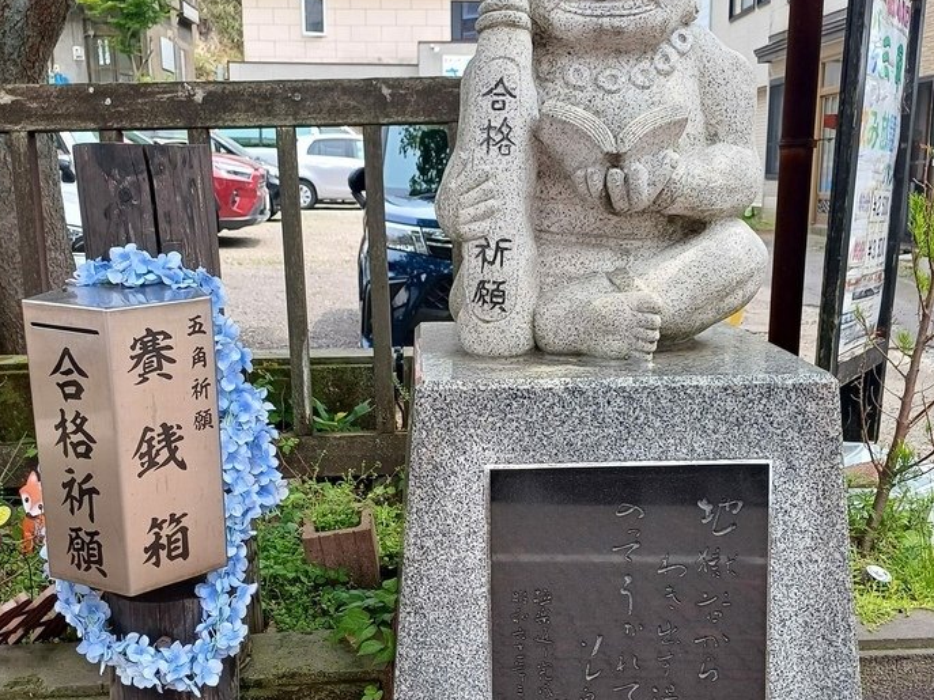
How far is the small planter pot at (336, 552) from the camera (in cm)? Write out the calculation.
Opposite edges: (302, 546), (378, 546)
Real span: about 21.3 cm
Apparent span = 378 - 302 = 76 px
Focal length: about 1050 px
Depth = focal length * real span / apparent span = 1050 * 21.3 / 76 = 294.3 cm
